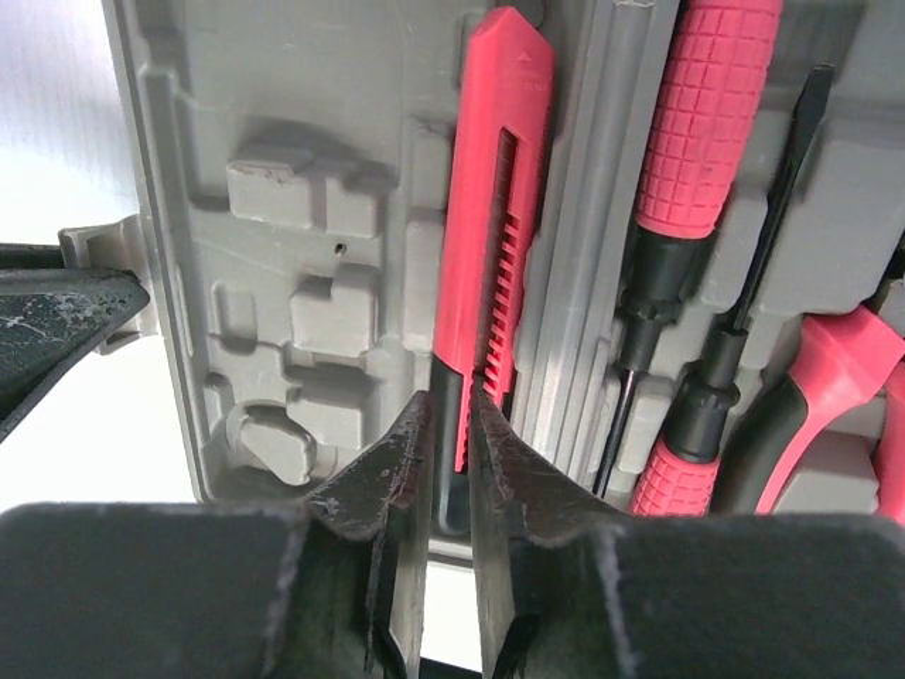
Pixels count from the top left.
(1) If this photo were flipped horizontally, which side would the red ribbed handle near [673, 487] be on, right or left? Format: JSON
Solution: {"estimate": "left"}
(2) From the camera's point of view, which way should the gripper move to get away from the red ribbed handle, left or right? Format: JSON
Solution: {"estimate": "left"}
